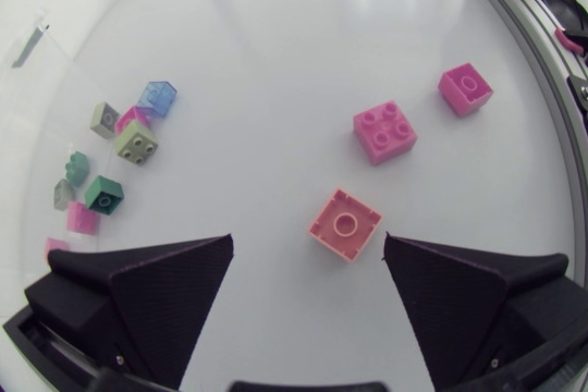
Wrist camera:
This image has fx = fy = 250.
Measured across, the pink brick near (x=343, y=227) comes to 31 mm.
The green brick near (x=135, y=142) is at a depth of 175 mm.
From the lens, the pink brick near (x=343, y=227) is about 135 mm away.
